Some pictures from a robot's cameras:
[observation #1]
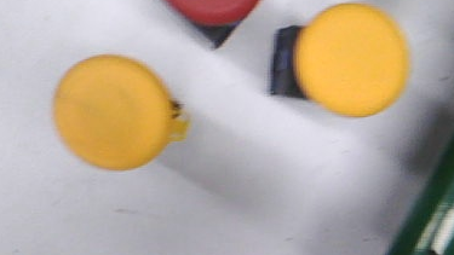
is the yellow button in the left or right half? Right.
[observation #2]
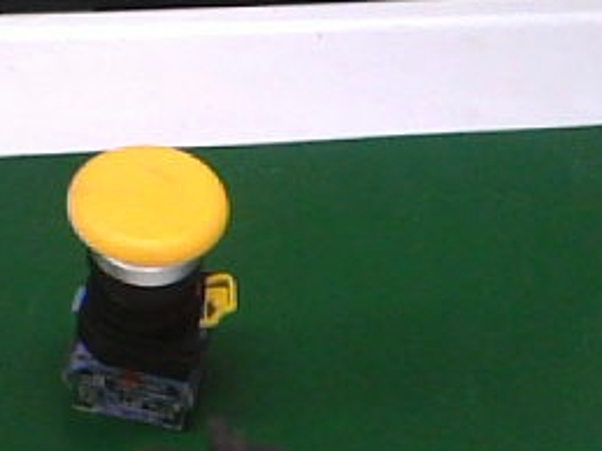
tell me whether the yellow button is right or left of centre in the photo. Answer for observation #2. Left.
